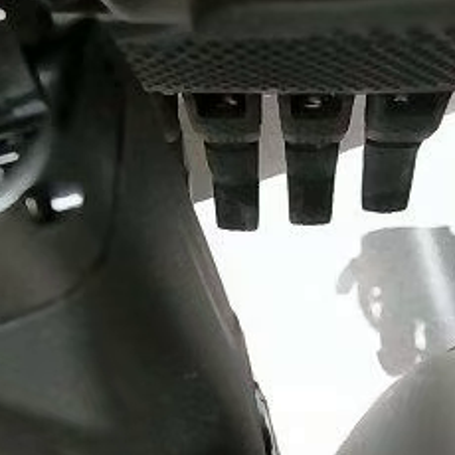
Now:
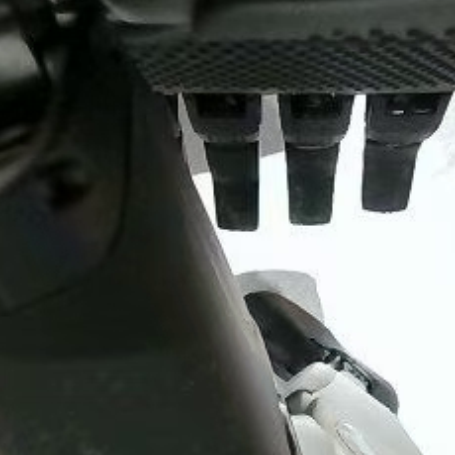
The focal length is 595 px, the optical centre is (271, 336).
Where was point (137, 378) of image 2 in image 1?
on the gripper
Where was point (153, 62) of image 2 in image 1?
on the gripper
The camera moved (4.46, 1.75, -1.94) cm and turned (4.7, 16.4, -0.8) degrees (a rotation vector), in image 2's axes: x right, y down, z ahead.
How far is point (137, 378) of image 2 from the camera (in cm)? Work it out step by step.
Match in image 1: it moves with the camera, so can't triangulate
Depth by eye: about 6.3 cm
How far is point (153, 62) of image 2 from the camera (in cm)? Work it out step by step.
Match in image 1: it moves with the camera, so can't triangulate
Depth by eye: about 6.7 cm
